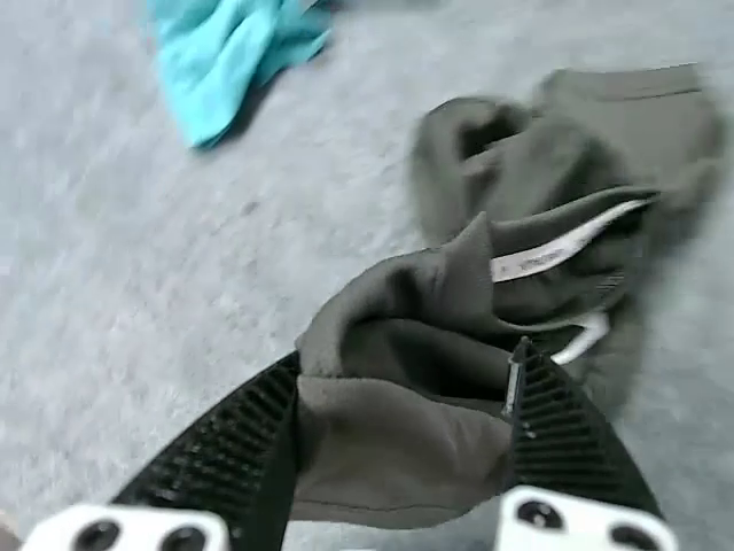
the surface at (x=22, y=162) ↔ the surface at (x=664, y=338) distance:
0.376 m.
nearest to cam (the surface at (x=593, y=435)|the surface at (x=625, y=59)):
The surface at (x=593, y=435).
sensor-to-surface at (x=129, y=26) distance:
0.336 m.
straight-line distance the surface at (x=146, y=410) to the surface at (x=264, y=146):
0.161 m.
